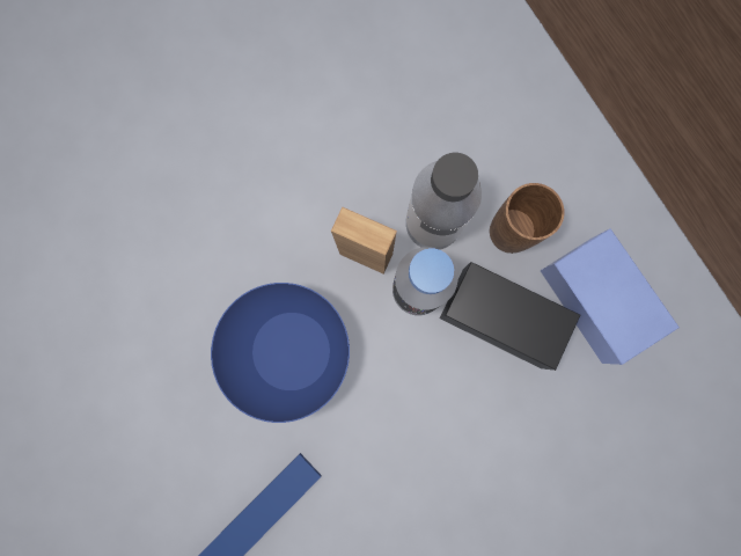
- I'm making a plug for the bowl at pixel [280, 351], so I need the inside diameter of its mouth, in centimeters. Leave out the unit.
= 10.6
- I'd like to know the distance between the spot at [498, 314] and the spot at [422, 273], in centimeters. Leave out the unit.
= 10.7
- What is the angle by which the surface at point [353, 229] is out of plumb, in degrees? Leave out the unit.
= 90
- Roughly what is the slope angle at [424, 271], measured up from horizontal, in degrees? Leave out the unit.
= 0
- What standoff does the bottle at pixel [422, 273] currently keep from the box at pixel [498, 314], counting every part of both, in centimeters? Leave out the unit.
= 0.5
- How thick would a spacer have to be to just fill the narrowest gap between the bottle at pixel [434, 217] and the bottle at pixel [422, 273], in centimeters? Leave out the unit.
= 1.4
